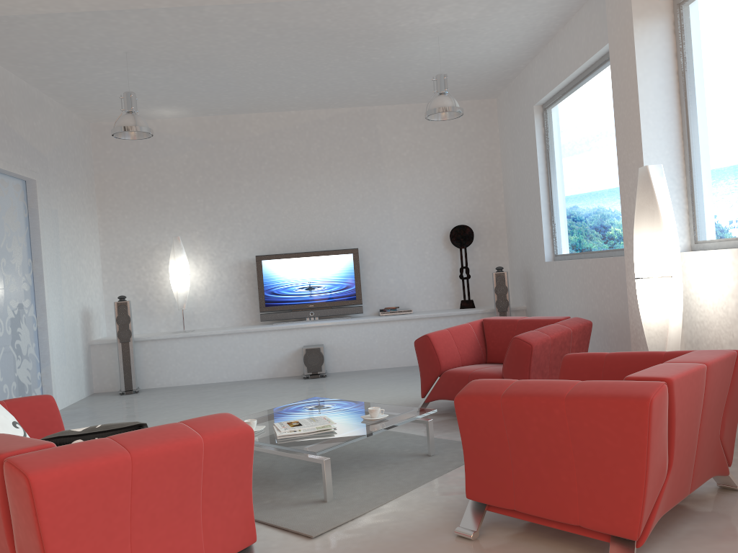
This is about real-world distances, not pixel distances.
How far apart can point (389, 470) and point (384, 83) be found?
5.21 meters

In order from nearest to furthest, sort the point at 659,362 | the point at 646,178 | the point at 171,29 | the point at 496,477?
the point at 496,477
the point at 659,362
the point at 646,178
the point at 171,29

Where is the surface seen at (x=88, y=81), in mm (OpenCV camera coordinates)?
(-3006, -2088, 6845)

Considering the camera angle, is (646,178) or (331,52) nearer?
(646,178)

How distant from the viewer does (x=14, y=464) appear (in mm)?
1956

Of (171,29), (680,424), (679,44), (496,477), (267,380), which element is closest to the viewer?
(680,424)

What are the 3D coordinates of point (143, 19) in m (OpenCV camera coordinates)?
(-1.90, -2.17, 5.37)

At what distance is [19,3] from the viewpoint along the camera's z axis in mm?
4499

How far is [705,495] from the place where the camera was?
315 centimetres

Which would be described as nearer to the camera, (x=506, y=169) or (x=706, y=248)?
(x=706, y=248)

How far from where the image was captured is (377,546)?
285cm

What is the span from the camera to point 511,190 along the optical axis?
8.47 metres

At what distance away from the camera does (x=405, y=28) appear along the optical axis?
19.8ft

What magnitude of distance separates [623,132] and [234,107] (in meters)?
5.16

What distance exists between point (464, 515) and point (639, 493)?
33.5 inches

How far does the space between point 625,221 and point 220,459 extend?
367 cm

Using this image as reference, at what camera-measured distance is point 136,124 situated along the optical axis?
5946 mm

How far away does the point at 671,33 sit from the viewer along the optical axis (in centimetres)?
456

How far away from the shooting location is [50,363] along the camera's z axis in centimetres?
674

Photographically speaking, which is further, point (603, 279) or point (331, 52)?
point (331, 52)

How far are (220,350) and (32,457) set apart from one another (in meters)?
6.07

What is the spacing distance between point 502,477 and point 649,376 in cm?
79

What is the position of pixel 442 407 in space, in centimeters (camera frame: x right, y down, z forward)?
(64, 115, 558)
